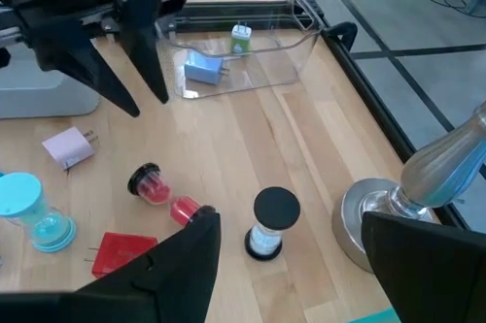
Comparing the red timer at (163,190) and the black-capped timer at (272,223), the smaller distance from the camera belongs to the black-capped timer.
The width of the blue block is 42 millimeters.
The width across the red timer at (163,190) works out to 50 millimeters.
